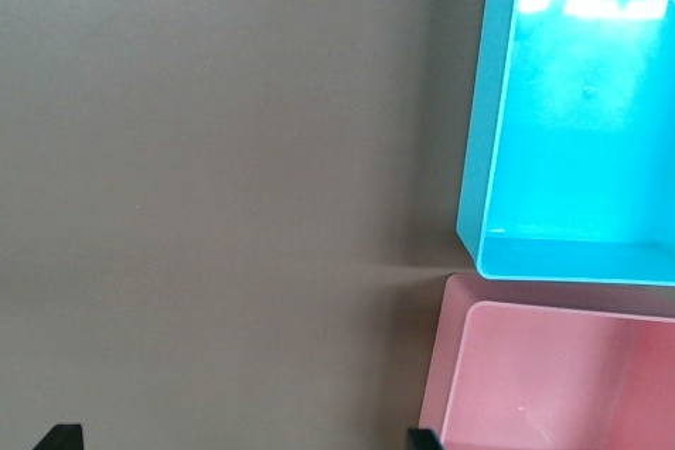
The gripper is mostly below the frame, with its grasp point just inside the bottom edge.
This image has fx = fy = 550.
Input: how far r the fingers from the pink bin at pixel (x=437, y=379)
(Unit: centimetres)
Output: 42.2 centimetres.
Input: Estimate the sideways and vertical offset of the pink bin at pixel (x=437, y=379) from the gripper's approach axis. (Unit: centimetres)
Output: Right: 16.5 centimetres, down: 12.3 centimetres.
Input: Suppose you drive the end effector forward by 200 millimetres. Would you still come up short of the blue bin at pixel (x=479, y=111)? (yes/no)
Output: Yes.
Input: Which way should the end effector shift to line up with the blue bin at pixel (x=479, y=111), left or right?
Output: Right.
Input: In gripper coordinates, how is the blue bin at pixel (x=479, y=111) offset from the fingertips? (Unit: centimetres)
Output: Right: 18.5 centimetres, up: 13.6 centimetres, forward: 33.9 centimetres.
